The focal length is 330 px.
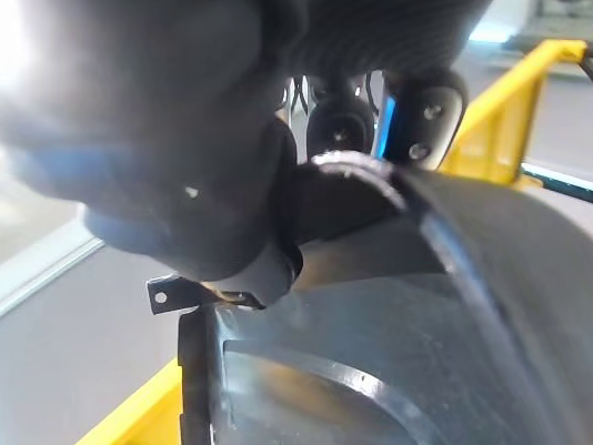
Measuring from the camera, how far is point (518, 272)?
68 millimetres

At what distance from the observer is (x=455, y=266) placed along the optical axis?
7.3 cm

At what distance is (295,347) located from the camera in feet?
0.42

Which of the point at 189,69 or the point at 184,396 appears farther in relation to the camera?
the point at 184,396

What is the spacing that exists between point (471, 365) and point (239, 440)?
10.9 cm

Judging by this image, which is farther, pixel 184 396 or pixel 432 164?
pixel 184 396

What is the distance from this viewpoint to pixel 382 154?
115 millimetres

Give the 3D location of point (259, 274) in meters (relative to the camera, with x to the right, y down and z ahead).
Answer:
(-0.011, 0.016, 0.098)

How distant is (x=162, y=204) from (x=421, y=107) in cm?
7.6

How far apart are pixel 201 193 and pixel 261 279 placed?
40mm

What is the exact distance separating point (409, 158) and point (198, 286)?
3.82 inches

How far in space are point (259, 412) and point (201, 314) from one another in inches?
2.01

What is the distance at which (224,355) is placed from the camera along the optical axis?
157mm

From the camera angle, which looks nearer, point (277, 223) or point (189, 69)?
point (189, 69)

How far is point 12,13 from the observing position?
0.05m

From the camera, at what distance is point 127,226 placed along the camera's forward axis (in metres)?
0.07

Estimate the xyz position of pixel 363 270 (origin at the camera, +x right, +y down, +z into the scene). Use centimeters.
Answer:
(2.1, 1.5, 10.6)

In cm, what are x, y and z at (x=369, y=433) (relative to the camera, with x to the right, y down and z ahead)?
(2.6, 7.6, 11.6)

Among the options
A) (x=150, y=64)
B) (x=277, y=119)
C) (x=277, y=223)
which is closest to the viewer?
(x=150, y=64)

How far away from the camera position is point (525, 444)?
0.10 metres

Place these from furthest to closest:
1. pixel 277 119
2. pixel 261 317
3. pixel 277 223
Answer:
pixel 261 317 > pixel 277 223 > pixel 277 119

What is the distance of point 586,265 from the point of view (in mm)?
78

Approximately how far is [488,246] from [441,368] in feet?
0.20
